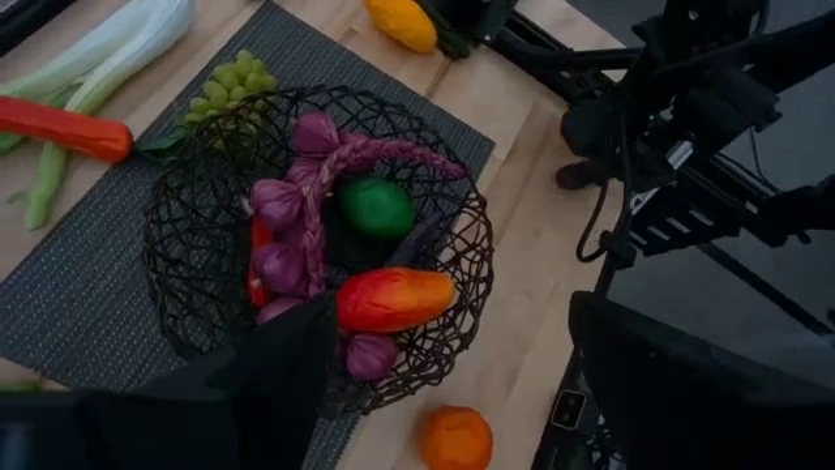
If a gradient fades the image to black at its top edge, which of the round green fruit at (376, 206) or the red-orange pepper at (394, 299) would be dimmed more?
1: the round green fruit 2: the red-orange pepper
1: the round green fruit

Is the gripper's right side, from the camera's view, the side facing the round green fruit at (376, 206)?
1: yes 2: no
2: no

